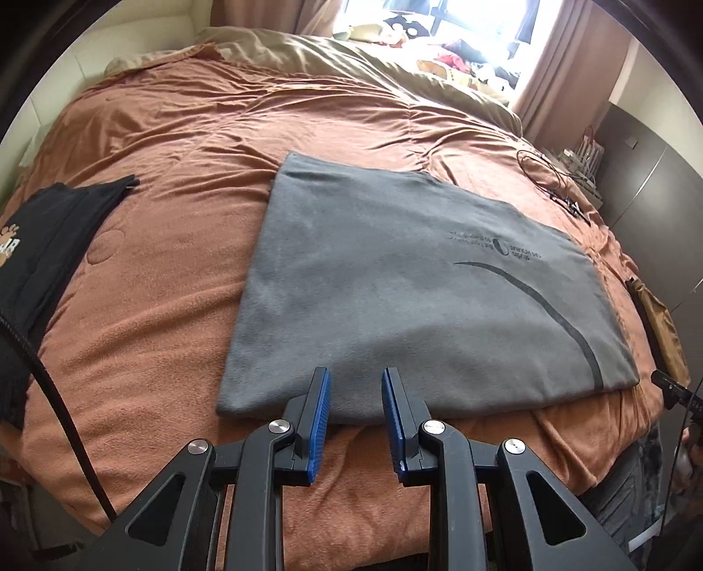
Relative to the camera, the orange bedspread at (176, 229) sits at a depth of 22.7 cm.
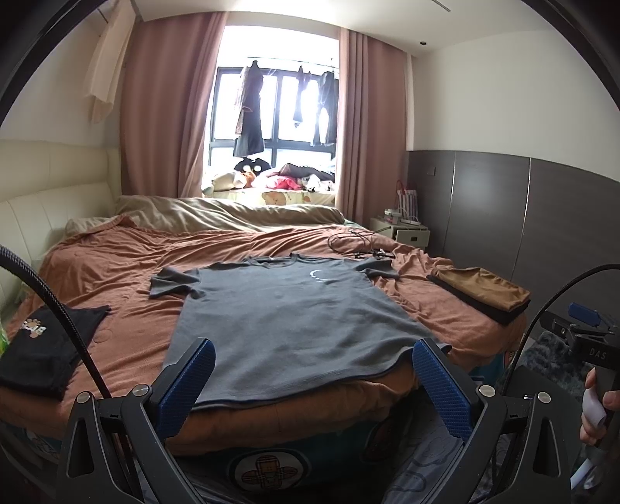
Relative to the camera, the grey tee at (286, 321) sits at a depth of 51.2 cm.
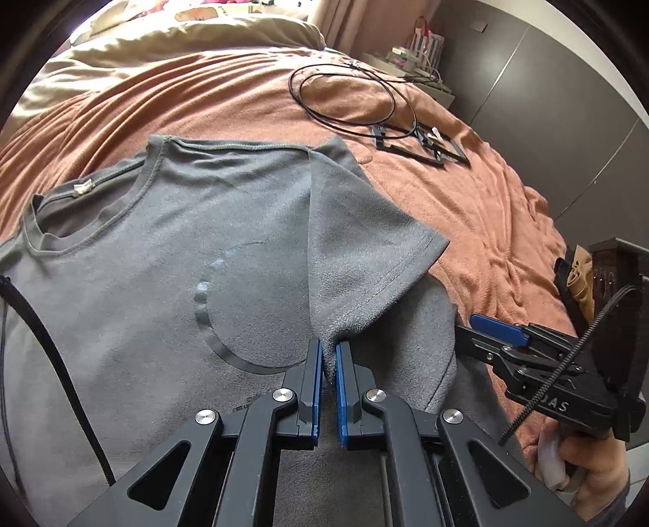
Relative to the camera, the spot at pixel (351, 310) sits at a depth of 12.9 cm.
